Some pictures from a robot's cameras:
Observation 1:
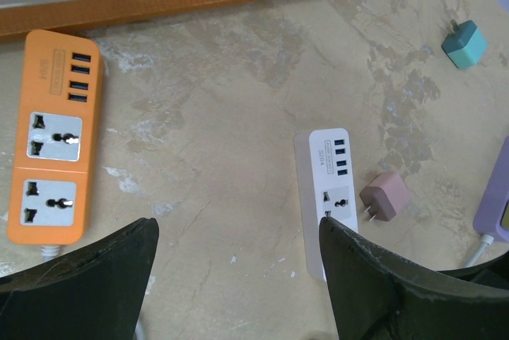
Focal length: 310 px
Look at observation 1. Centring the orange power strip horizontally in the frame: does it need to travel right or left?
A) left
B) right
B
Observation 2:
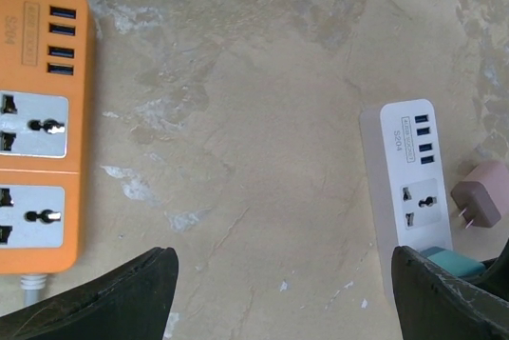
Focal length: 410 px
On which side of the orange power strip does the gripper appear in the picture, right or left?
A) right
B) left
A
